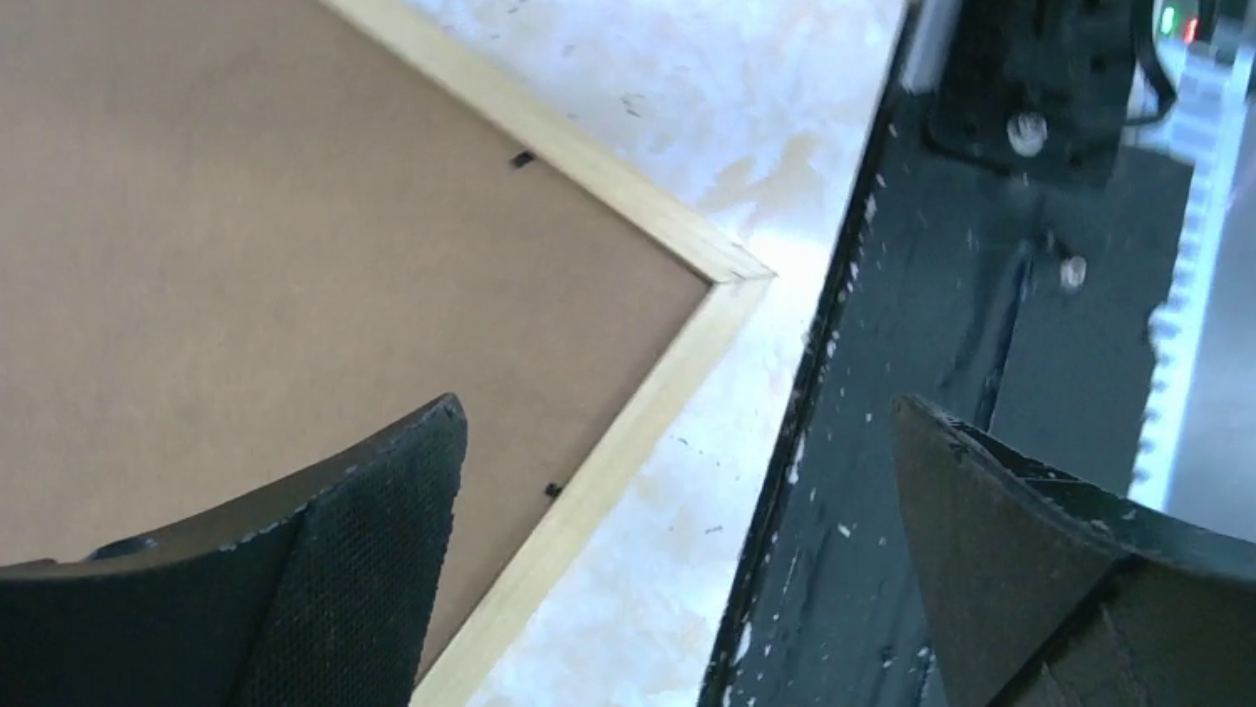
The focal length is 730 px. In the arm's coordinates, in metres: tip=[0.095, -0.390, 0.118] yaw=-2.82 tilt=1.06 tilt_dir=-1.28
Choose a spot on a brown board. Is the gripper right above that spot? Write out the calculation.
Brown board: at (268, 252)
Spot straight below the gripper: (662, 432)
Error right in the image ≈ -0.138 m
Error up in the image ≈ 0.062 m
Image right, in the arm's axes = (cos(yaw), sin(yaw)) = (cos(-2.82), sin(-2.82)) = (-0.949, -0.316)
Image up, in the arm's axes = (-sin(yaw), cos(yaw)) = (0.316, -0.949)
Move = error right × image right + error up × image up = -0.138 × (-0.949, -0.316) + 0.062 × (0.316, -0.949) = (0.151, -0.015) m
Goal = tip + move = (0.095, -0.390) + (0.151, -0.015) = (0.246, -0.405) m
Distance to move = √(0.151² + (-0.015)²) = 0.152 m
Lined up (within 0.02 m)? 0.152 ≥ 0.02, so no
